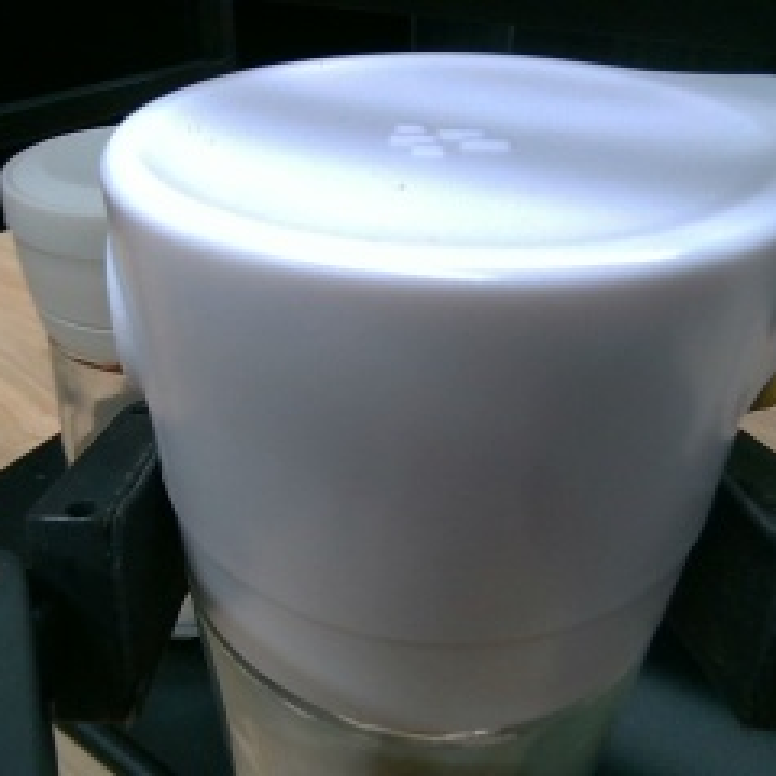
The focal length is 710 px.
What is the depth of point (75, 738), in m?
0.189
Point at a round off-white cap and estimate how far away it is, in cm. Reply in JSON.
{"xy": [50, 176], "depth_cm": 14.3}
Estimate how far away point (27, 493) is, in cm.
25.8
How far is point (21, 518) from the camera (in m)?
0.248
